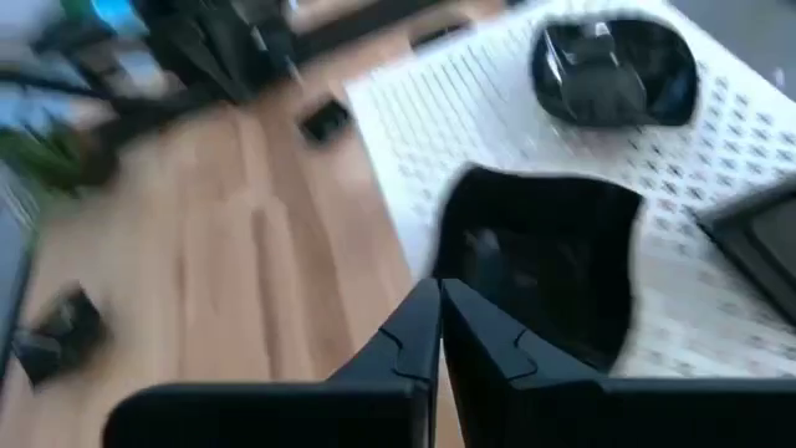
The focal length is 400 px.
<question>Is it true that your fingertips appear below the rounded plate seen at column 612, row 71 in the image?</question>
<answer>Yes.</answer>
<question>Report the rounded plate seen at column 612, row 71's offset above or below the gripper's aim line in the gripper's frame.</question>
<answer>Move the gripper 5.7 cm up.</answer>
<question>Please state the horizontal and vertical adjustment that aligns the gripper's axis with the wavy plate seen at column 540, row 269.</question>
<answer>It's 5.5 cm right and 3.4 cm down in the gripper's frame.</answer>
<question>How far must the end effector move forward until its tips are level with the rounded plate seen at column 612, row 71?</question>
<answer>15.7 cm from the fingertips.</answer>
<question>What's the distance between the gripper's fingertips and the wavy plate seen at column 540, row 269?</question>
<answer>10.5 cm.</answer>
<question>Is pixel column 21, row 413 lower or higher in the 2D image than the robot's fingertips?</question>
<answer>In the 2D image, pixel column 21, row 413 appears lower than the robot's fingertips.</answer>
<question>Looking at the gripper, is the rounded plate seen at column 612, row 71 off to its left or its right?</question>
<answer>Right, as far as I can tell.</answer>
